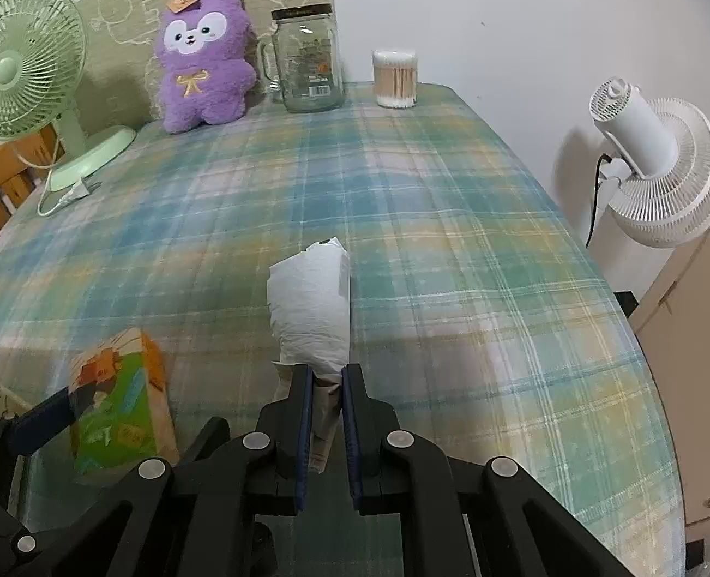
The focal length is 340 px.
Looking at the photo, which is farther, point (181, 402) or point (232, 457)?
point (181, 402)

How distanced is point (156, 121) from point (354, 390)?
22.28 inches

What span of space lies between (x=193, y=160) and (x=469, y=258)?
0.293 meters

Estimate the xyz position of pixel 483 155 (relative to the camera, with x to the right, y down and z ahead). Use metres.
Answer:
(0.124, -0.126, 0.286)

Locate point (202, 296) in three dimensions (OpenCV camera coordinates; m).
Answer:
(-0.092, 0.005, 0.188)

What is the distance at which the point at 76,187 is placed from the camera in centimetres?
28.5

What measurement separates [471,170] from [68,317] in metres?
0.346

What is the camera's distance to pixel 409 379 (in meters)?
0.151

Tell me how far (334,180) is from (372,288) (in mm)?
117

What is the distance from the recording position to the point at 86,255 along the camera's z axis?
22.4 centimetres

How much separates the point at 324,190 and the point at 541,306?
17.6 centimetres

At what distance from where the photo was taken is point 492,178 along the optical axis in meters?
0.259

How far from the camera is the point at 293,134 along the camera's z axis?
0.329 metres

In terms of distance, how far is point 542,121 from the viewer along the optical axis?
0.496 m

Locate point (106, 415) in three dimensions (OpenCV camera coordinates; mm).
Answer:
(-109, 57, 111)

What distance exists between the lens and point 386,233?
0.216 meters

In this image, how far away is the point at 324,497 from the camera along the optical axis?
0.384 ft

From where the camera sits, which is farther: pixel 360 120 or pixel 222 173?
pixel 360 120

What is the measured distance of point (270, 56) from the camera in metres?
0.390

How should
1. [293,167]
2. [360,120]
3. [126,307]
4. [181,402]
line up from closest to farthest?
[181,402]
[126,307]
[293,167]
[360,120]

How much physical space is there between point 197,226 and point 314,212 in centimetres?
9.1

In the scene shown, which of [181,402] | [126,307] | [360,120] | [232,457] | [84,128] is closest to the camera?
[232,457]
